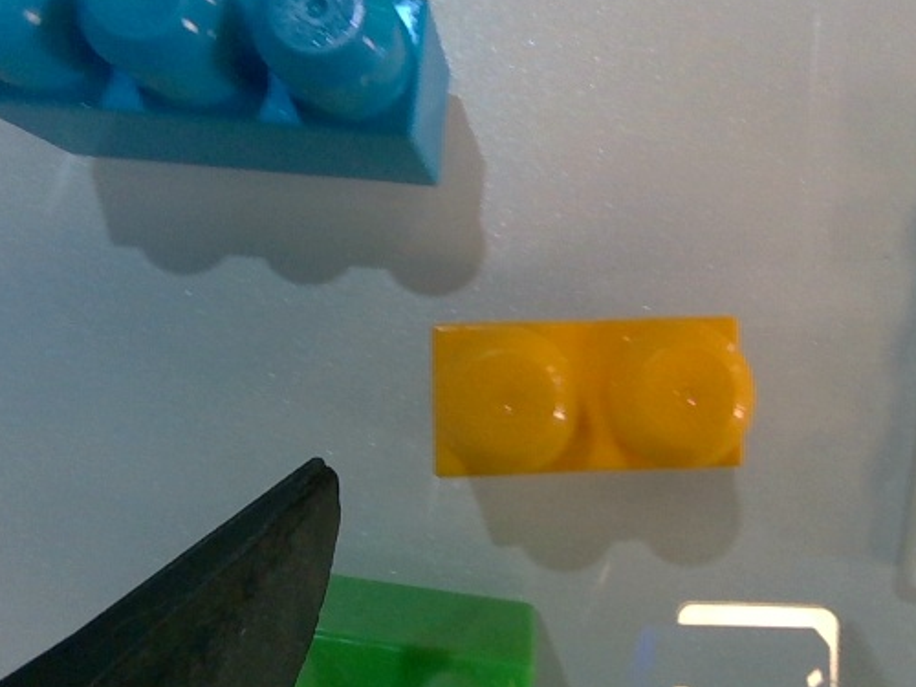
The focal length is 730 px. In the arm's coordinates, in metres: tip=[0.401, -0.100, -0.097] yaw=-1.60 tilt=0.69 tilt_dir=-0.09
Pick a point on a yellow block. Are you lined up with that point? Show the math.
Yellow block: at (590, 396)
Where the gripper would land if lowered straight down: (597, 481)
Offset right in the image ~ -0.002 m
Offset up in the image ~ 0.016 m
Image right, in the arm's axes = (cos(yaw), sin(yaw)) = (cos(-1.60), sin(-1.60)) = (-0.029, -1.000)
Image up, in the arm's axes = (-sin(yaw), cos(yaw)) = (1.000, -0.029)
Move = offset right * image right + offset up * image up = -0.002 * (-0.029, -1.000) + 0.016 * (1.000, -0.029) = (0.016, 0.002) m
Goal = tip + move = (0.401, -0.100) + (0.016, 0.002) = (0.417, -0.098) m
Distance to move = sqrt(0.016**2 + 0.002**2) = 0.016 m
Lined up (within 0.02 m)? 0.016 < 0.02, so yes
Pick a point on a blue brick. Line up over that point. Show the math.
Blue brick: at (211, 52)
Where the gripper would land if lowered straight down: (597, 481)
Offset right in the image ~ -0.076 m
Offset up in the image ~ 0.078 m
Image right, in the arm's axes = (cos(yaw), sin(yaw)) = (cos(-1.60), sin(-1.60)) = (-0.029, -1.000)
Image up, in the arm's axes = (-sin(yaw), cos(yaw)) = (1.000, -0.029)
Move = offset right * image right + offset up * image up = -0.076 * (-0.029, -1.000) + 0.078 * (1.000, -0.029) = (0.080, 0.074) m
Goal = tip + move = (0.401, -0.100) + (0.080, 0.074) = (0.481, -0.026) m
Distance to move = sqrt(0.080**2 + 0.074**2) = 0.109 m
Lined up already (within 0.02 m)? 0.109 >= 0.02, so no
